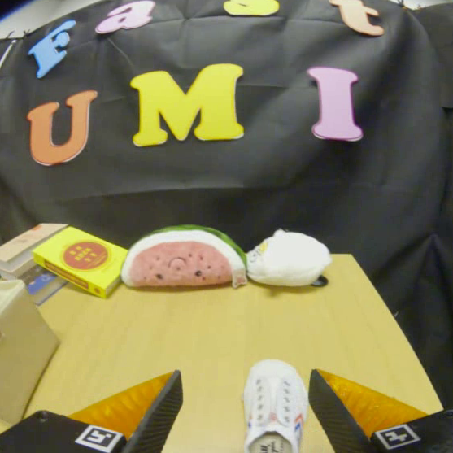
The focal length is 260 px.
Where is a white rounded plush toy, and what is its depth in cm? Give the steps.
Position in the image: (288, 258)
Endpoints: (246, 254), (330, 263)
Span in pixels = √((330 - 246)² + (263 - 254)²) = 84 px
Physical span ≈ 19.5 cm
Depth = focal length × physical span / span in pixels = 260 × 19.5 / 84 = 60.4 cm
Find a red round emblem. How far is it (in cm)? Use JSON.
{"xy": [80, 260], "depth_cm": 58.1}
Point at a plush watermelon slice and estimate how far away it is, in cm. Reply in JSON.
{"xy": [184, 258], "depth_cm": 56.6}
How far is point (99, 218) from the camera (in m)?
0.800
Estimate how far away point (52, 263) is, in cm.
53.5
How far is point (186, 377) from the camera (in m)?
0.366
